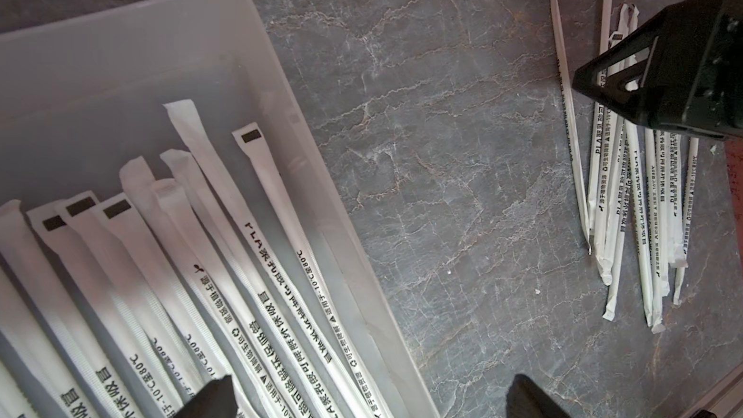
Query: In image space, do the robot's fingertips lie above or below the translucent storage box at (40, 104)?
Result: The robot's fingertips appear below the translucent storage box at (40, 104) in the picture.
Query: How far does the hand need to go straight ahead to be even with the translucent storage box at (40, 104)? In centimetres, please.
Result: 9.4 centimetres in the pointing direction.
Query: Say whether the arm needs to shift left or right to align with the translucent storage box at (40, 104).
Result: Left, as far as I can tell.
